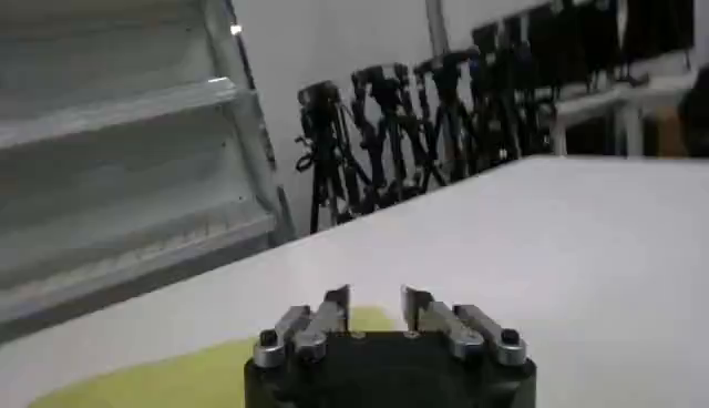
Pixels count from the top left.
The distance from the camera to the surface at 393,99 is 128.9 cm.
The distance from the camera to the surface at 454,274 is 36.9 cm.
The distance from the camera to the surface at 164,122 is 121.1 cm.
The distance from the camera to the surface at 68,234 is 114.1 cm.
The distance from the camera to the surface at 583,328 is 25.5 cm.
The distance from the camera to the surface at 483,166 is 135.6 cm.
